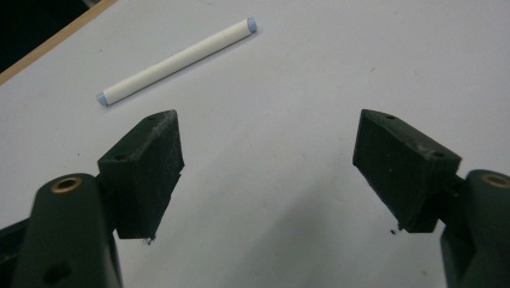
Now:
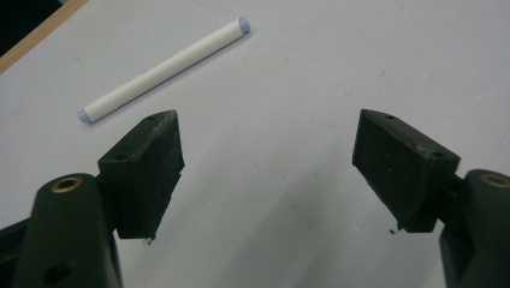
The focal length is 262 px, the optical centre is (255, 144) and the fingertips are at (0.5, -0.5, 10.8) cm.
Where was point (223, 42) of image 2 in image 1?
[232, 39]
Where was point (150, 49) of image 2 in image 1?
[167, 44]
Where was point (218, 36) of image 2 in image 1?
[227, 33]
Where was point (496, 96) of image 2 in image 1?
[475, 92]
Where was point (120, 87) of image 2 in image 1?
[137, 73]
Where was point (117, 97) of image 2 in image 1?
[133, 83]
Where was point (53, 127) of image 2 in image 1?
[74, 108]
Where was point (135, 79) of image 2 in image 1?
[150, 68]
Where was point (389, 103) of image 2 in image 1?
[376, 97]
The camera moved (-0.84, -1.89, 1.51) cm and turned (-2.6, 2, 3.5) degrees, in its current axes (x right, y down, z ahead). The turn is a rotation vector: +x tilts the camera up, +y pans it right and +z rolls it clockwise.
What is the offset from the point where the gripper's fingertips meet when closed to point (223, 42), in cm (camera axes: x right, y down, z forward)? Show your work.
In image 1: (232, 39)
Lens distortion: small
With the camera's turn undone = (232, 39) rotated by (2.6, -2, -3.5) degrees = (215, 26)
Parallax in y = 26 - 42 = -16 px
Pixels from centre = 26 - 144 = -118 px
Depth = (focal length * move down - pixels from centre * move ahead) / parallax = (262 * (-1.89) - (-118) * 1.51) / (-16) = (-495.18 - (-178.18)) / (-16) = -317 / (-16) = 19.8 cm
Right of the camera = (x - centre x) * depth / focal length = (223 - 255) * 19.8 / 262 = -2.4 cm
Down from the camera = (y - centre y) * depth / focal length = (42 - 144) * 19.8 / 262 = -7.7 cm
From the fingertips = (right, down, depth) - fingertips = (-2.4, -7.7, 19.8) - (0.5, -0.5, 10.8) = (-2.9, -7.2, 9.0) cm
Between the fingers? no
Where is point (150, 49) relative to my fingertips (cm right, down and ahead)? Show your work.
In image 1: (167, 44)
Lens distortion: small
With the camera's turn undone = (167, 44) rotated by (2.6, -2, -3.5) degrees = (148, 35)
Parallax in y = 35 - 49 = -14 px
Pixels from centre = 35 - 144 = -109 px
Depth = (focal length * move down - pixels from centre * move ahead) / parallax = (262 * (-1.89) - (-109) * 1.51) / (-14) = (-495.18 - (-164.59)) / (-14) = -330.59 / (-14) = 23.6 cm
Right of the camera = (x - centre x) * depth / focal length = (150 - 255) * 23.6 / 262 = -9.5 cm
Down from the camera = (y - centre y) * depth / focal length = (49 - 144) * 23.6 / 262 = -8.6 cm
From the fingertips = (right, down, depth) - fingertips = (-9.5, -8.6, 23.6) - (0.5, -0.5, 10.8) = (-10.0, -8.1, 12.8) cm
Between the fingers? no
